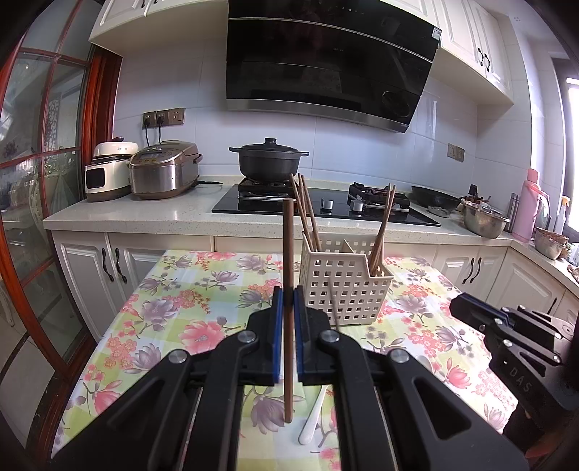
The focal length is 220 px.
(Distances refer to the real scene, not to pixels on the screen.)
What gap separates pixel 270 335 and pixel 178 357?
37 millimetres

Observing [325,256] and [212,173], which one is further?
[212,173]

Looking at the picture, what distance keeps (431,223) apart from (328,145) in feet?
2.085

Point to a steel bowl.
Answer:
[482,218]

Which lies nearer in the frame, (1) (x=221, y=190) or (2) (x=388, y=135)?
(1) (x=221, y=190)

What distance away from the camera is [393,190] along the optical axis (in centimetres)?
37.7

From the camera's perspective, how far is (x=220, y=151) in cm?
102.8

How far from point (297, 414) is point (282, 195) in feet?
2.213

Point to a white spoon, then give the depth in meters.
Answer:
(314, 416), 0.210 meters

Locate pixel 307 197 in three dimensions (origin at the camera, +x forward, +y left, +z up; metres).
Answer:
(0.375, -0.032, 0.069)

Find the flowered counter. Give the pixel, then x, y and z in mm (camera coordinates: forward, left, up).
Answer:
[187,300], at (399, 200, -123)

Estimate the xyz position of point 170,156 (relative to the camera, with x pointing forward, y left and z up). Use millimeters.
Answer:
(684, 423, 293)

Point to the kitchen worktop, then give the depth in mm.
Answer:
(145, 213), 589 mm

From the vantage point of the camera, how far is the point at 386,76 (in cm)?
73.5

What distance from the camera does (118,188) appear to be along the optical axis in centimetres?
73.2

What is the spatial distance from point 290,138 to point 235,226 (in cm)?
68.2

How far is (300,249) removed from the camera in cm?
61.4

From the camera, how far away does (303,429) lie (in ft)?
0.633

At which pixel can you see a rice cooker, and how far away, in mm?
(163,170), 685 mm

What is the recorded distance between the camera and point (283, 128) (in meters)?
1.013

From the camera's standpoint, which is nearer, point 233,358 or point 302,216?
point 233,358

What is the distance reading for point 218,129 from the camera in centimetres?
98.2

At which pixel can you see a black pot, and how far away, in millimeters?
(268,162), 722 millimeters
